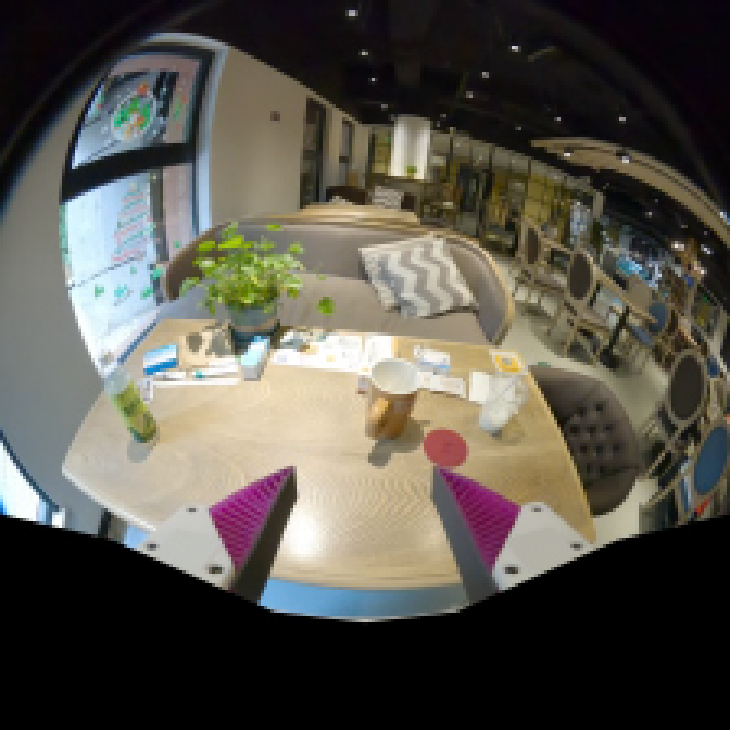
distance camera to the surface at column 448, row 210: 15 feet
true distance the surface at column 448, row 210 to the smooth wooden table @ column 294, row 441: 17 feet
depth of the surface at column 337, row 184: 14 feet
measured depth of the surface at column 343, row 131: 13 feet
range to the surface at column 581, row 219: 13 feet
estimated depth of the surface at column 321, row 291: 5 feet
